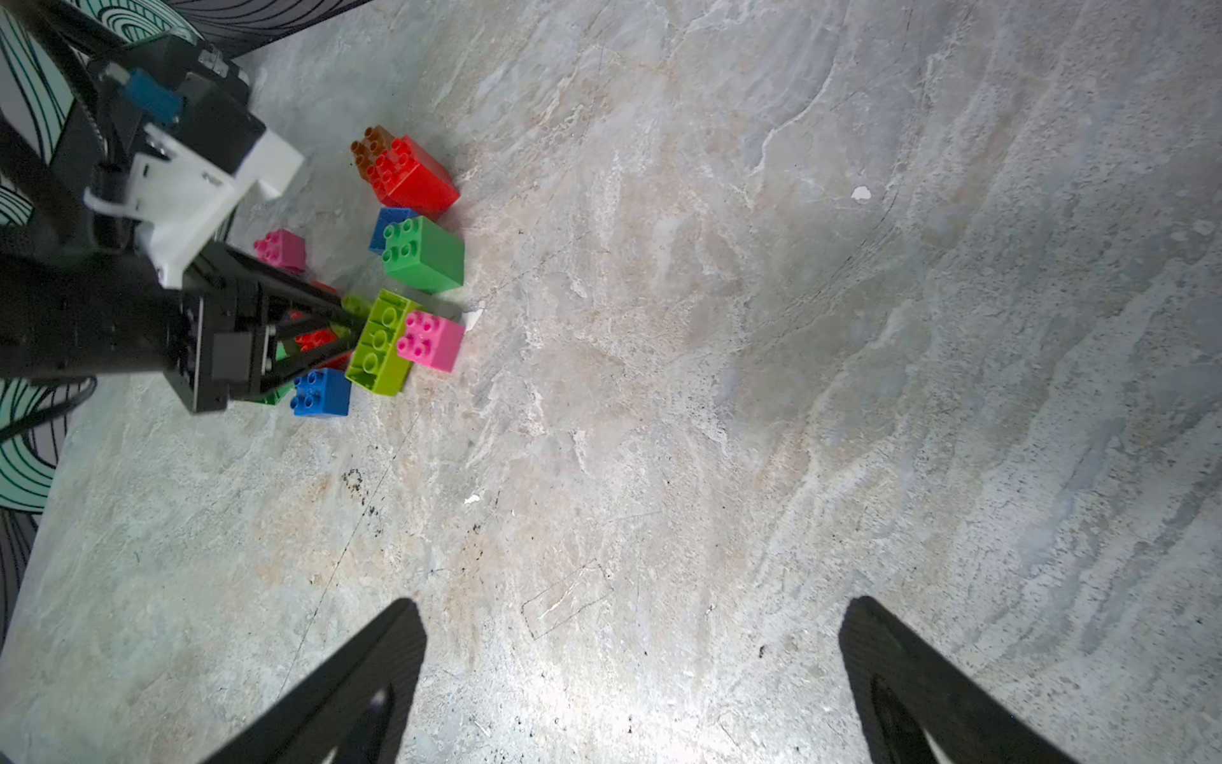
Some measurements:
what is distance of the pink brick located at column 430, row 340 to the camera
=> Looks like 28.0 centimetres.
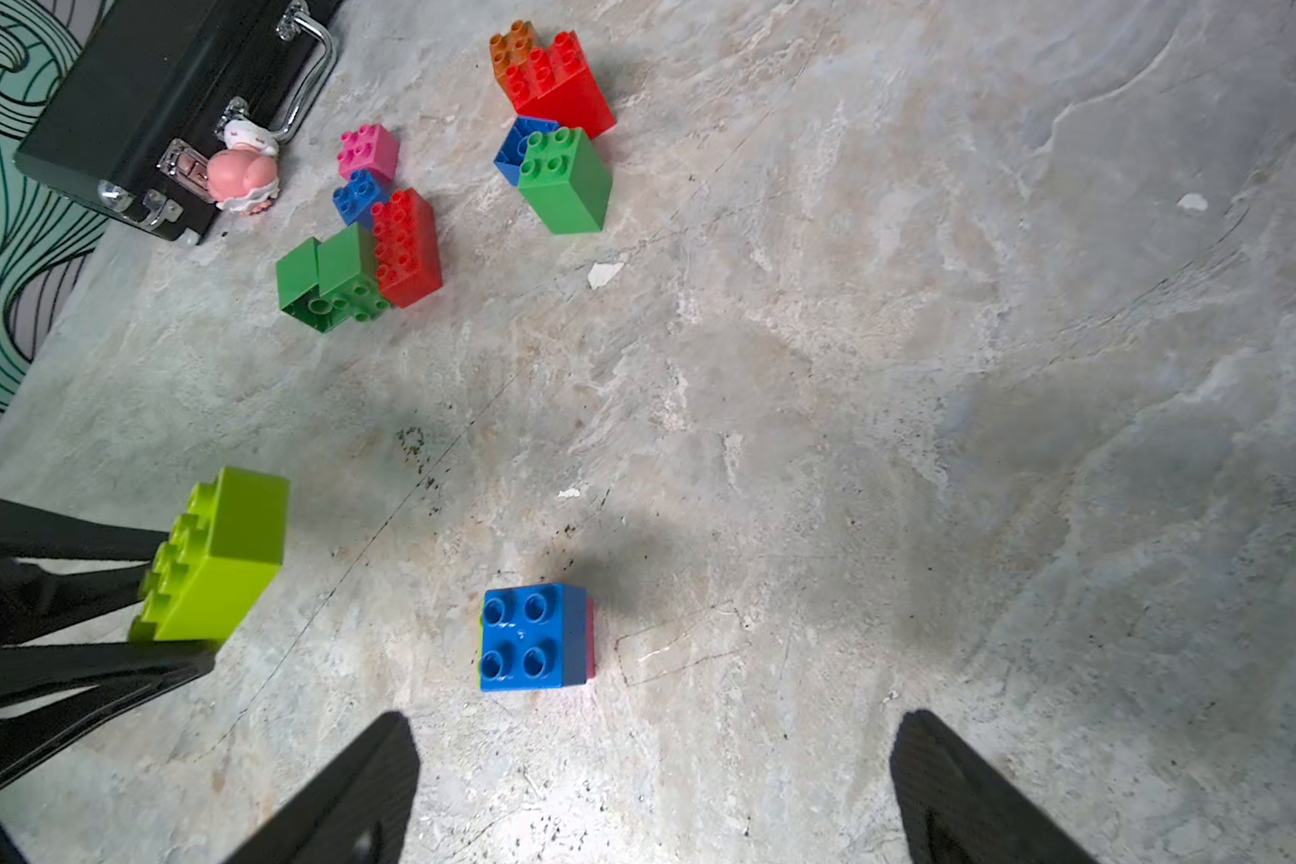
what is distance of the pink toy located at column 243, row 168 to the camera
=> Looks like 41.4 centimetres.
